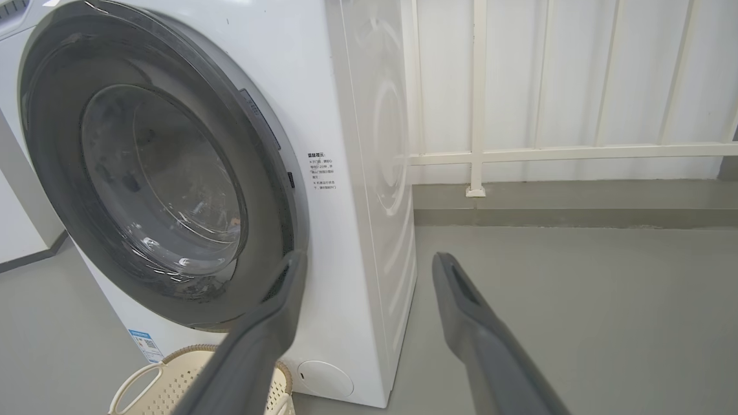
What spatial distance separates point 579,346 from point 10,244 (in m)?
2.169

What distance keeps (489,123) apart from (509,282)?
54.7cm

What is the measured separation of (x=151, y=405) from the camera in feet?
1.729

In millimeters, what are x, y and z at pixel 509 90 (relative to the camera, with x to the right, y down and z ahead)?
(459, -381, 1030)

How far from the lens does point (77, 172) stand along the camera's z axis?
47.0 cm

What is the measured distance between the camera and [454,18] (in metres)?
0.966

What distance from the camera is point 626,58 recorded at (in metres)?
0.920

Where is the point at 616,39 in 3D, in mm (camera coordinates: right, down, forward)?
(716, -486, 895)

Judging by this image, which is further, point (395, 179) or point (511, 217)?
point (511, 217)

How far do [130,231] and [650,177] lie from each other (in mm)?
1508

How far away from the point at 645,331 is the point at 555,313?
16.6cm

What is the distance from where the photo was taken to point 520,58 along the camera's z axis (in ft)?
3.233

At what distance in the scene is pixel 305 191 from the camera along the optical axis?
390mm

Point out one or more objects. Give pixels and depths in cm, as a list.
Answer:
- low concrete curb (594,203): 102.8 cm

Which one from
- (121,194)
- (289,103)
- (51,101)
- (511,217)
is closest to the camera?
(289,103)

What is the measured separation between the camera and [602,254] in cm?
90.7

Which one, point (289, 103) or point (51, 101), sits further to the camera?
point (51, 101)

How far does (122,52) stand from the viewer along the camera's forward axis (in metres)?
0.340
